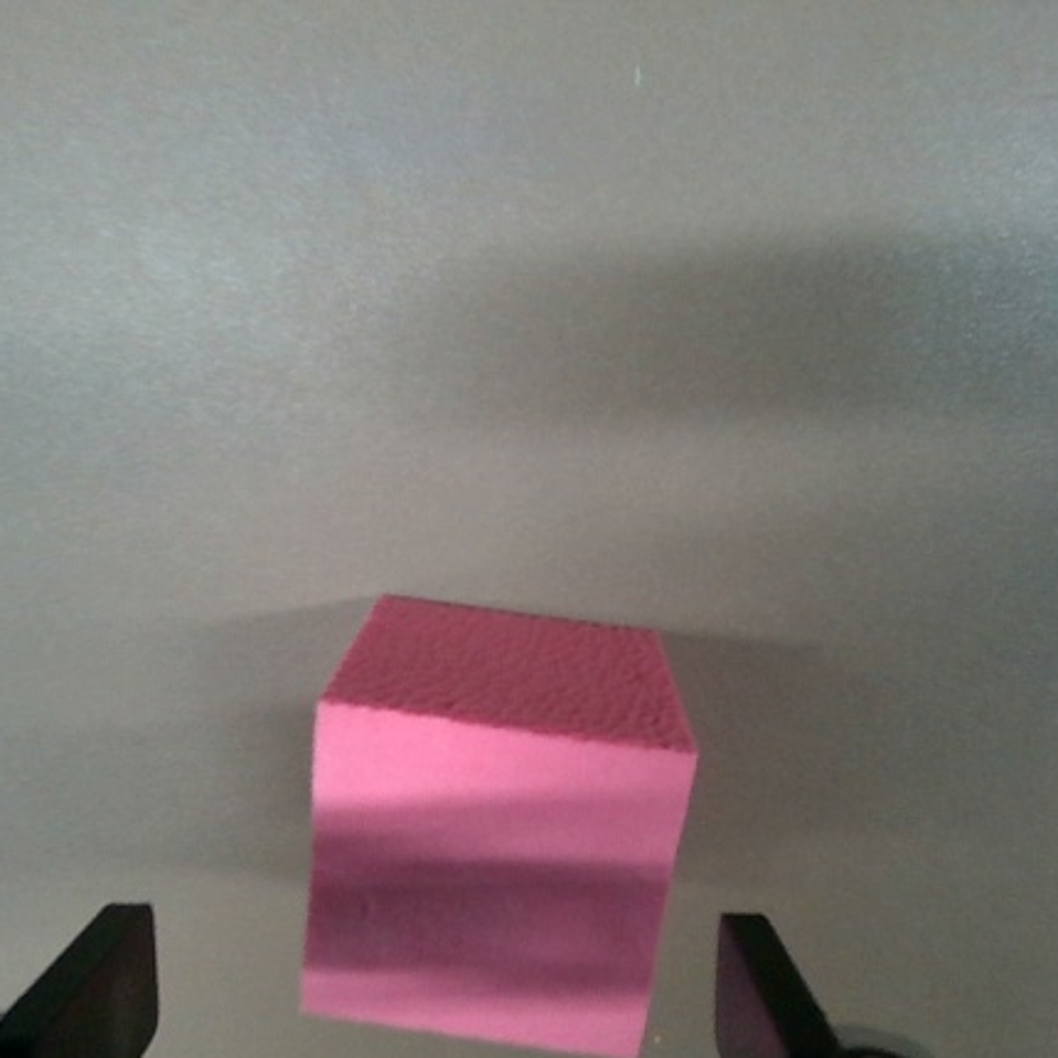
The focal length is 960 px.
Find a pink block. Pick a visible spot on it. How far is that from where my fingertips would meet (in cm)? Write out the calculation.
Where the fingertips would meet: pixel (437, 961), depth: about 16.4 cm
Pink block: pixel (508, 756), depth: about 14.9 cm
Forward = object depth - fingertip depth = 14.9 - 16.4 = -1.5 cm
Right of the fingertips: about 1.2 cm
Down from the fingertips: about -3.8 cm
Straight-line distance = sqrt(forward^2 + right^2 + down^2) = sqrt((-1.5)^2 + 1.2^2 + (-3.8)^2) = 4.3 cm
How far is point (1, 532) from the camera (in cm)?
20.4
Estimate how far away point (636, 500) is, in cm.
19.5
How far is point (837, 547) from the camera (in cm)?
19.5
